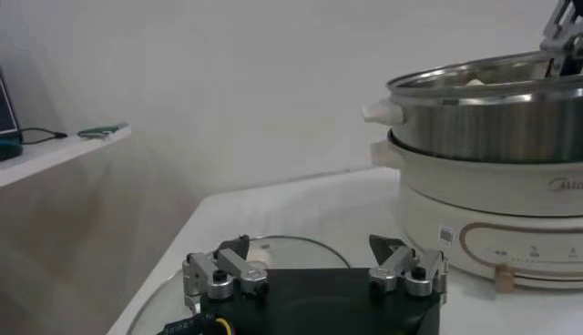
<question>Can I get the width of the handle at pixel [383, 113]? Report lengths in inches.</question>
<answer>1.7 inches.</answer>
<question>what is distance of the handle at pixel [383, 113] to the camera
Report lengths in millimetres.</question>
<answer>362 millimetres.</answer>
